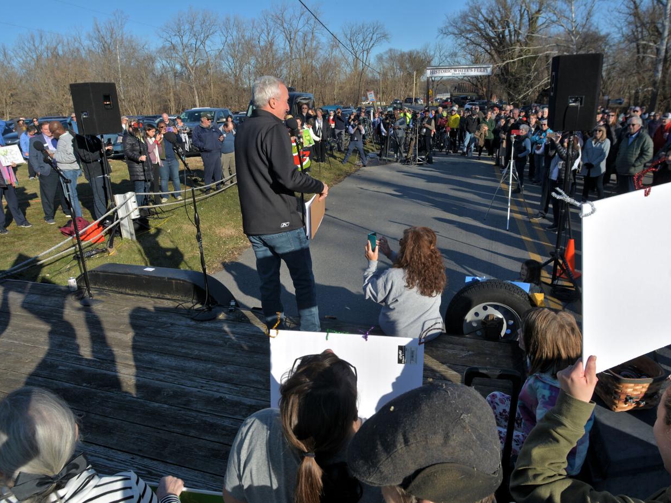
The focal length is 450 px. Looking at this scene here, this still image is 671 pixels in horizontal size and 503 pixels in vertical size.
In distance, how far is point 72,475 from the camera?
1558mm

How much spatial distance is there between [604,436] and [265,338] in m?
2.62

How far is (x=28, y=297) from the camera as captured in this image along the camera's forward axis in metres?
4.98

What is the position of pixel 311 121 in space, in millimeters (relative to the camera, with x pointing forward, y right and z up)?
(14694, -775, 4195)

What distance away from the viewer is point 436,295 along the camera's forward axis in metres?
3.57

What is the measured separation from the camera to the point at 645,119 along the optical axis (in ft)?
52.0

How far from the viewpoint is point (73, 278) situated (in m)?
5.63

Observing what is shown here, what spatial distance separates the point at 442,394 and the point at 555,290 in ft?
17.2

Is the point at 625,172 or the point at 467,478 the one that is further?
the point at 625,172

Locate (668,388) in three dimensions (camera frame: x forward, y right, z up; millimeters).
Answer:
(1386, 1022, -420)

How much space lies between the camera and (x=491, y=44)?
38.9 m

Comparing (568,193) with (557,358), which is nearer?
(557,358)

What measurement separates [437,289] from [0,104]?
4160 cm

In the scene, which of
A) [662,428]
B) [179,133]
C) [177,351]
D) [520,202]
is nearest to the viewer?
[662,428]

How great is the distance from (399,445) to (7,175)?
9741 millimetres

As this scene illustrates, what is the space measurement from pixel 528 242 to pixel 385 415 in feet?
24.9

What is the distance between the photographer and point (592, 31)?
27023 millimetres

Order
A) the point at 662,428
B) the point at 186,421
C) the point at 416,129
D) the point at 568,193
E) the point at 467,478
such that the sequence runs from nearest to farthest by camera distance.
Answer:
the point at 467,478 → the point at 662,428 → the point at 186,421 → the point at 568,193 → the point at 416,129

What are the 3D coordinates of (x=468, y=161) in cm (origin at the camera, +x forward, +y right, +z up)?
(1771, 522, 350)

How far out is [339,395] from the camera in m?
1.38

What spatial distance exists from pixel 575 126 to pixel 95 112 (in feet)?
24.5

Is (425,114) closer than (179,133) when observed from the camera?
No

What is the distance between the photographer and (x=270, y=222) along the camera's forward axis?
139 inches
